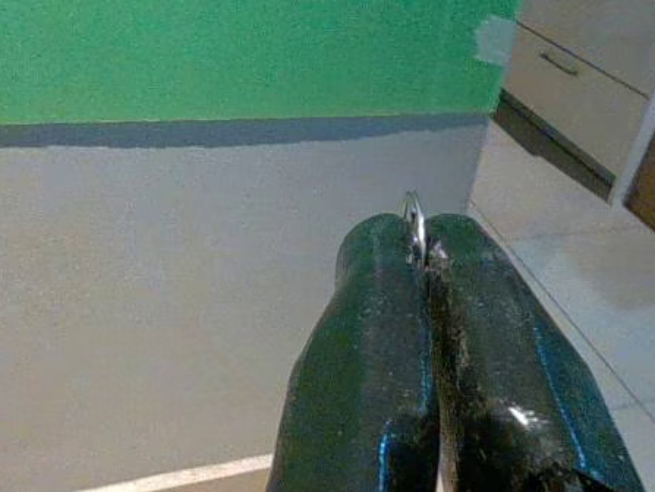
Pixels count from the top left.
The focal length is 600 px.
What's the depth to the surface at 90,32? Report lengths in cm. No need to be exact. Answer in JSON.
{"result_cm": 46}
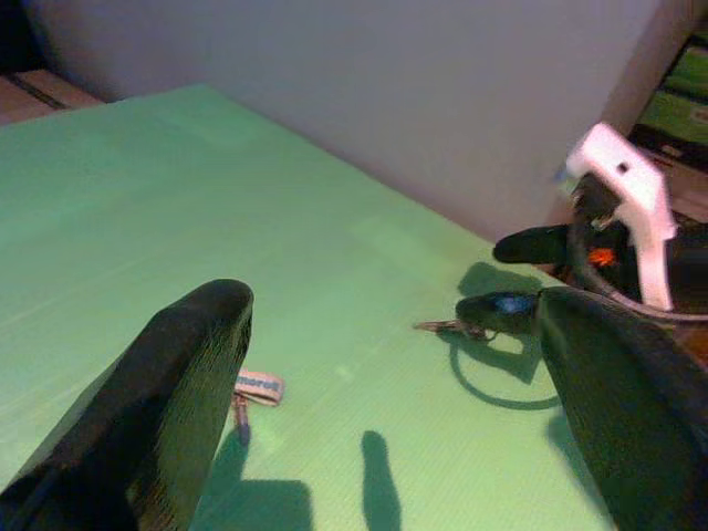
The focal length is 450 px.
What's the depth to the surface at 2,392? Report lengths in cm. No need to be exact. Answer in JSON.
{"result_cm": 24}
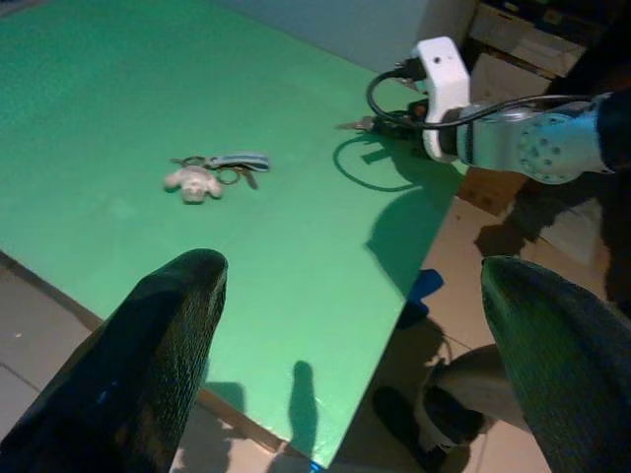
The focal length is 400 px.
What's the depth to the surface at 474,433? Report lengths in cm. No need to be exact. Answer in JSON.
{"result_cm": 53}
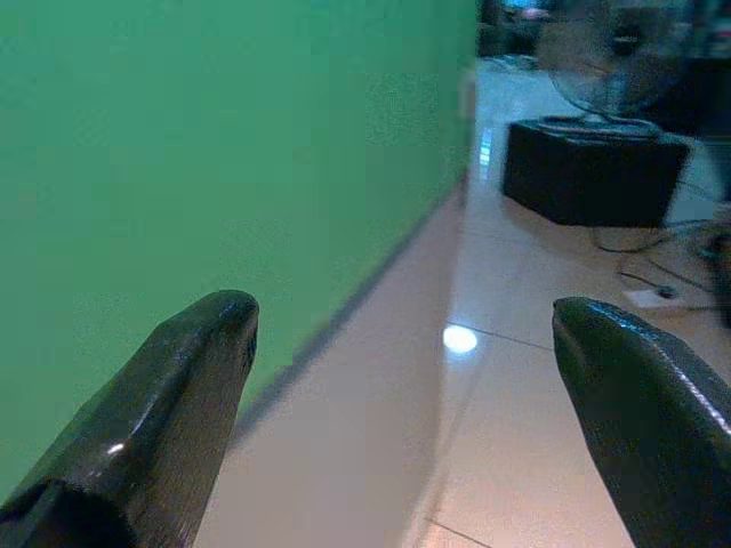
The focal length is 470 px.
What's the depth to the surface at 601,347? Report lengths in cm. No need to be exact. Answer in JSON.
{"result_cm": 8}
